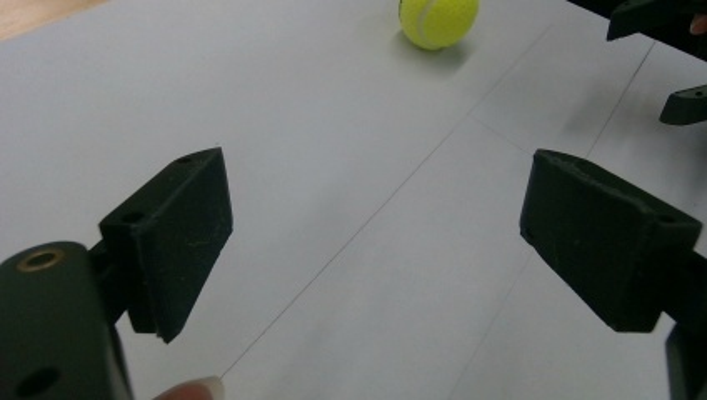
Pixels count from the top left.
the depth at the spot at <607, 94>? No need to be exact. 33 centimeters
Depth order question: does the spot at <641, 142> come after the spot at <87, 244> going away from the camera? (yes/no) yes
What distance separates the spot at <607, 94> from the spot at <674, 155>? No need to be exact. 8 centimeters
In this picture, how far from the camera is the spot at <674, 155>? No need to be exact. 30 centimeters
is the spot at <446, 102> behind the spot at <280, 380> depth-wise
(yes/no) yes
